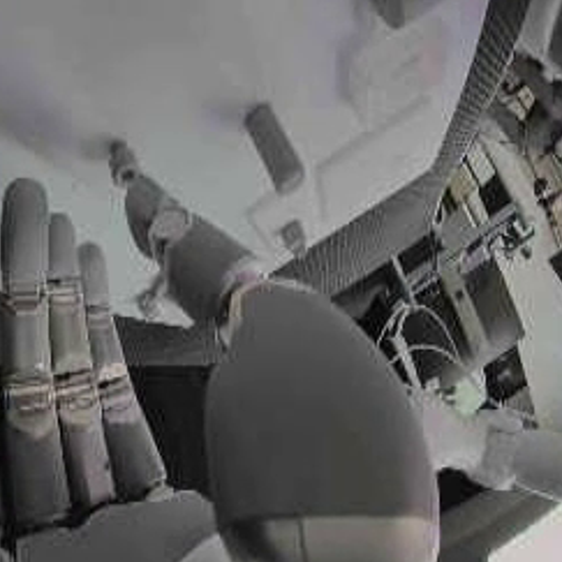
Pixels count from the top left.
1. How far is pixel column 290, row 225 from pixel column 297, row 213? (in centimeters) Roughly is fine. Number only.
1
2. How far is pixel column 262, row 220 from pixel column 230, row 158? (in centimeters) Roughly is fine. Number only.
9
3. How far is pixel column 318, row 257 from pixel column 181, row 42? (in centimeters) Roughly is fine. Number only.
39
4. Which is closest to the camera between pixel column 230, row 158 and pixel column 262, row 220?
pixel column 230, row 158
5. Find the distance between pixel column 318, row 257 and the camera. (in centimeters) Roughly is fine. Number only.
48
6. At what distance from the camera does pixel column 47, row 176 appear? (in centimeters) Roughly is fine. Number only.
12
7. Which of these is closer to the viewer: pixel column 181, row 42 or pixel column 297, row 213?
pixel column 181, row 42
